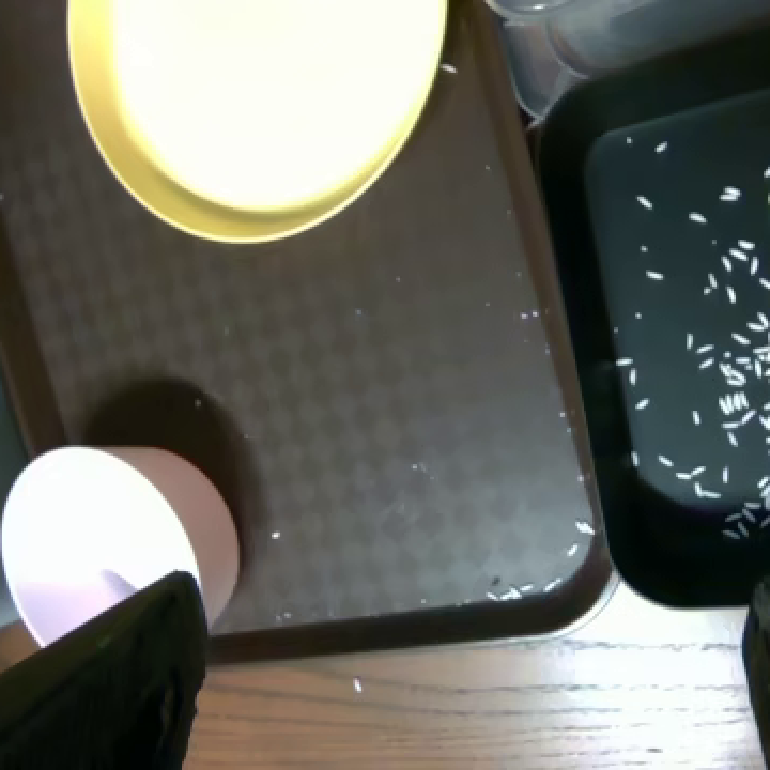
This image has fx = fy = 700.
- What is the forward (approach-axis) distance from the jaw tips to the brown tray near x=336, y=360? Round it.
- about 22 cm
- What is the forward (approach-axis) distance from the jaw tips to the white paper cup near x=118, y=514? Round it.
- about 23 cm
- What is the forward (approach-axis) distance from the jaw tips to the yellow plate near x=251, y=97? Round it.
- about 26 cm
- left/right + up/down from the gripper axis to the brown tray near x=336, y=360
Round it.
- 6 cm left and 5 cm down
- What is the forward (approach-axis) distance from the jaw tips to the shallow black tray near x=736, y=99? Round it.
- about 20 cm
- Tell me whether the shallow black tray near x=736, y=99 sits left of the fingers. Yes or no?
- no
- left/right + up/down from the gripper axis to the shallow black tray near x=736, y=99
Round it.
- 10 cm right and 6 cm up
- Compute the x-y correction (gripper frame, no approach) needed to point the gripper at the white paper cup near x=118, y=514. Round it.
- 18 cm left and 14 cm down
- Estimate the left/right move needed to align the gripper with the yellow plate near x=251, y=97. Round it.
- 10 cm left
